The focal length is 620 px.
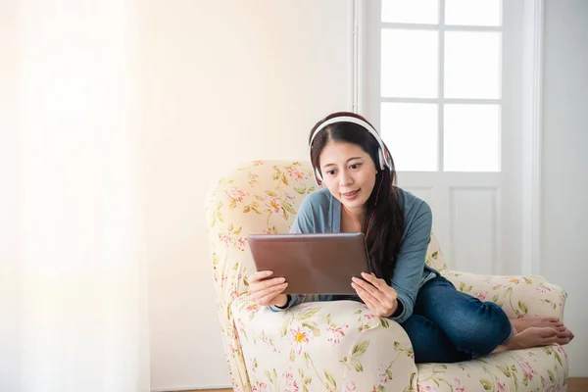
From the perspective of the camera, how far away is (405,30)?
283 centimetres

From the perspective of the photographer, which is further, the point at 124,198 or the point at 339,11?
the point at 339,11

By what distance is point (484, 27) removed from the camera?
2.86 meters

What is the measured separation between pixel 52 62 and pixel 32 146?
0.64 feet

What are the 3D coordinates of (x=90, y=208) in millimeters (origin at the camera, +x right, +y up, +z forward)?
(-479, -29, 1465)

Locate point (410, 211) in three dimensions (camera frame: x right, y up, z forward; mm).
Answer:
(306, -40, 1636)

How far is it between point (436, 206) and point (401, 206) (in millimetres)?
1224

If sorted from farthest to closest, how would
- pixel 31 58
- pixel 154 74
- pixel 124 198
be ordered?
pixel 154 74 → pixel 124 198 → pixel 31 58

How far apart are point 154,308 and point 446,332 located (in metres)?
1.45

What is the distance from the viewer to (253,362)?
1557 mm

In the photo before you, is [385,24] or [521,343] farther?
[385,24]

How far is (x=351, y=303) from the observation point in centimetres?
138

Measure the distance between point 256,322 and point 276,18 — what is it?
61.1 inches

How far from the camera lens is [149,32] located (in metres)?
2.56

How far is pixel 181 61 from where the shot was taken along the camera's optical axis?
101 inches

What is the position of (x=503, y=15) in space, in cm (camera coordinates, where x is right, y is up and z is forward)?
(97, 84, 288)

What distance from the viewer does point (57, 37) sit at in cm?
139

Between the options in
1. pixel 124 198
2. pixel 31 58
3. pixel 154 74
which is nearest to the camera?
pixel 31 58

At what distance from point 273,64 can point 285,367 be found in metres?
1.55

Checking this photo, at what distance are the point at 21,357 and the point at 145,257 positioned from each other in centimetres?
80

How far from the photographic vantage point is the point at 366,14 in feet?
9.09

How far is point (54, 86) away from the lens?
4.56 feet
